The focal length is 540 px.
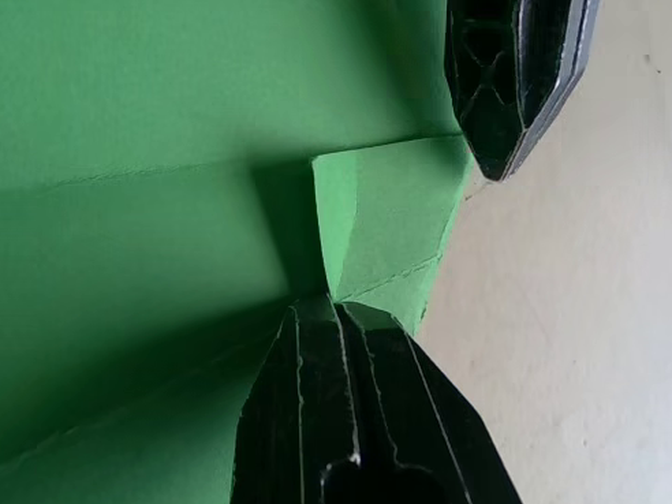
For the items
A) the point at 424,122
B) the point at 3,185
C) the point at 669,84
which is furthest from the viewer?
the point at 669,84

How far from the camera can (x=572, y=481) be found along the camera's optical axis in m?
0.161

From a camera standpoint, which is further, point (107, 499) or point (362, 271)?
point (362, 271)

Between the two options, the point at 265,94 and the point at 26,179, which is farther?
the point at 265,94

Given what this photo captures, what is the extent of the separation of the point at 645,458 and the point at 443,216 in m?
0.130

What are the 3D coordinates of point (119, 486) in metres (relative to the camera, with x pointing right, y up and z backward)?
(-0.032, -0.035, -0.078)

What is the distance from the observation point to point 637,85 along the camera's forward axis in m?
0.217

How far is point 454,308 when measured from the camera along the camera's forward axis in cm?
13.3

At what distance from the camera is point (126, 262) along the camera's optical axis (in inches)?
3.20

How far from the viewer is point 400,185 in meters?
0.124

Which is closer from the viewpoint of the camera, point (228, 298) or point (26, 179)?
point (26, 179)

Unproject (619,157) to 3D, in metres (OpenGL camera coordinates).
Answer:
(0.104, 0.035, -0.202)

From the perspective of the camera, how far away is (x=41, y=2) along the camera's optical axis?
0.075m

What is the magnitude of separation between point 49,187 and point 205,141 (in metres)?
0.027

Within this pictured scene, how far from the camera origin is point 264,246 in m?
0.099

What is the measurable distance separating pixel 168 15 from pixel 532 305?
0.120 meters

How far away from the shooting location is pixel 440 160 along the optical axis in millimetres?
134

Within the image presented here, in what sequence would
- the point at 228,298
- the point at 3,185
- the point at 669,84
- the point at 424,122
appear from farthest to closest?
the point at 669,84 → the point at 424,122 → the point at 228,298 → the point at 3,185

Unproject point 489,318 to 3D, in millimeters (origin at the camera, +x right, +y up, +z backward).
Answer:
(40, -17, -142)

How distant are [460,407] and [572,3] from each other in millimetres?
83

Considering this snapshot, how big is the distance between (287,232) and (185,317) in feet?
0.085

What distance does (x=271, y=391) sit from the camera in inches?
2.70
